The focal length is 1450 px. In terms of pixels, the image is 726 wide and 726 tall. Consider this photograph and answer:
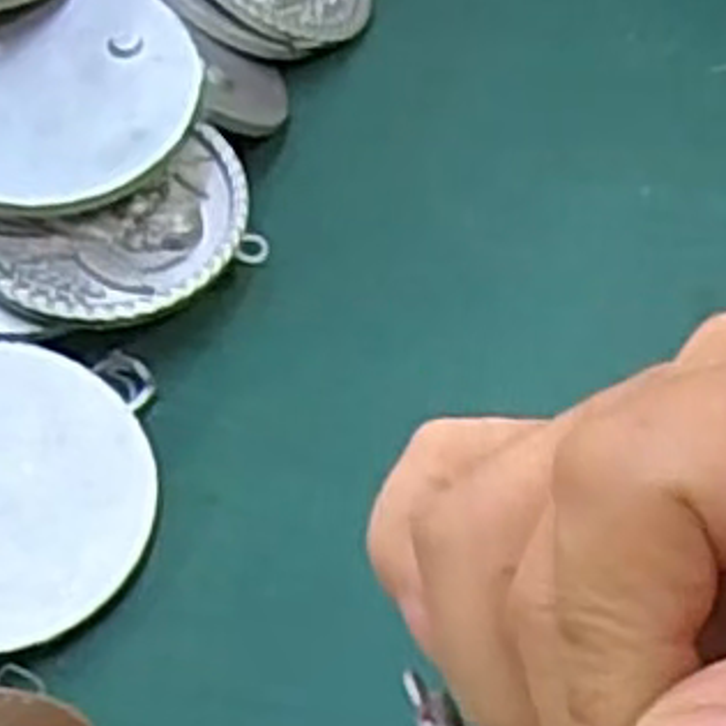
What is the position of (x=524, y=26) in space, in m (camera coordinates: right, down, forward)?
(0.051, -0.105, 0.449)

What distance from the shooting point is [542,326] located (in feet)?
1.178

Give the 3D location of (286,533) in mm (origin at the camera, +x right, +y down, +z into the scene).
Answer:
(-17, 38, 328)

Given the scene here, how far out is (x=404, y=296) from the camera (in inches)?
14.68

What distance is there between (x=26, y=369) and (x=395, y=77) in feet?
0.514

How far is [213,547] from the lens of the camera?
327 millimetres

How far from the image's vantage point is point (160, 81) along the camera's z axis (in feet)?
1.184

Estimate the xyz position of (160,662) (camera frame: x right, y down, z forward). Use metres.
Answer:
(-0.042, 0.062, 0.308)

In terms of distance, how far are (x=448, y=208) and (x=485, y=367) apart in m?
0.056

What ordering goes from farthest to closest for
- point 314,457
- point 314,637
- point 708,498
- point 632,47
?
point 632,47, point 314,457, point 314,637, point 708,498

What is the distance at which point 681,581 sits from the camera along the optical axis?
170 mm

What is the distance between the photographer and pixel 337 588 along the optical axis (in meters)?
0.317

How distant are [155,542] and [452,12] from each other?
21.8cm

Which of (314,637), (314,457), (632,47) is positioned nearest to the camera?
(314,637)

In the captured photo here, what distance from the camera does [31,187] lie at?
34.5cm

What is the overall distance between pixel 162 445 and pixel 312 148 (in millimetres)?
111

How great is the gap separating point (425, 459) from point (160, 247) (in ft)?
0.510

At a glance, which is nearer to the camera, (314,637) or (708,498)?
(708,498)

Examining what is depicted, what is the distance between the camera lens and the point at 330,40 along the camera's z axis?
1.435ft

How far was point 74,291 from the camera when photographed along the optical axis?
1.163 ft

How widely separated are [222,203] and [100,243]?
0.034 meters

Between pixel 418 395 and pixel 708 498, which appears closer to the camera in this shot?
pixel 708 498

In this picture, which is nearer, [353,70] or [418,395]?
[418,395]
